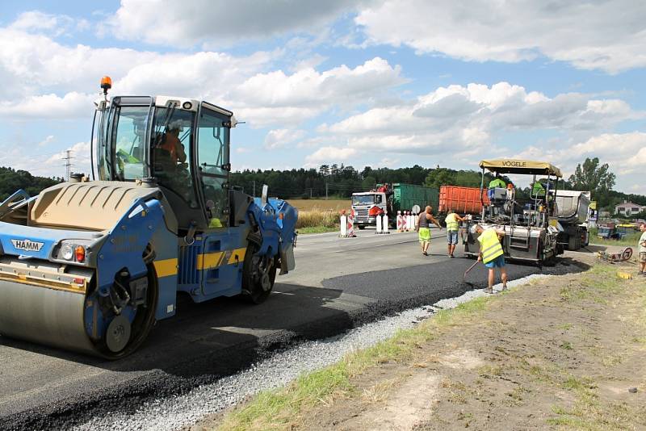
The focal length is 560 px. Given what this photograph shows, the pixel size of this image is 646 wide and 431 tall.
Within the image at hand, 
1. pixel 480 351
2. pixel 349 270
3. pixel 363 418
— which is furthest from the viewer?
pixel 349 270

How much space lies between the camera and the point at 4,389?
4324mm

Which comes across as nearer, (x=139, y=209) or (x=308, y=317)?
(x=139, y=209)

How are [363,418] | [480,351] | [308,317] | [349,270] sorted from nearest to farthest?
[363,418] → [480,351] → [308,317] → [349,270]

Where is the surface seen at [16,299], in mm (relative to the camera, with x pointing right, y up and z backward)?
(-2625, -716, -4793)

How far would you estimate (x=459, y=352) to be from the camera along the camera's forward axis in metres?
6.14

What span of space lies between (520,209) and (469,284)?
5.02 metres

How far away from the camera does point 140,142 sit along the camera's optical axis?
625 cm

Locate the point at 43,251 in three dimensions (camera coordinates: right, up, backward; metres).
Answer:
(-2.36, -0.30, -4.73)

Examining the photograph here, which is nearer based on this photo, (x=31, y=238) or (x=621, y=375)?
(x=31, y=238)

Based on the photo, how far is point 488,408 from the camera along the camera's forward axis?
4352 millimetres

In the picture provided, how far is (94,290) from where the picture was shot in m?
4.67

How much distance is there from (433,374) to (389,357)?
27.3 inches

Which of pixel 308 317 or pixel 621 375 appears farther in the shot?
pixel 308 317

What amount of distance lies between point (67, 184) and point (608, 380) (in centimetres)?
574

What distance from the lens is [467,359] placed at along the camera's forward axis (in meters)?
5.86

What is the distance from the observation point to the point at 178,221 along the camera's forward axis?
637 centimetres

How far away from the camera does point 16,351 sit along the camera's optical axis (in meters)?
5.11

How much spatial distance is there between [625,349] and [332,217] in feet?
96.2

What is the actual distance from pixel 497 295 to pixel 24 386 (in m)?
7.99

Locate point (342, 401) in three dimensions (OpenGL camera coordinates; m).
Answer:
(0.16, -1.50, -4.51)

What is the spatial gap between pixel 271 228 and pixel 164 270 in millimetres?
2811

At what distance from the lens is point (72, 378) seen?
4.59 metres
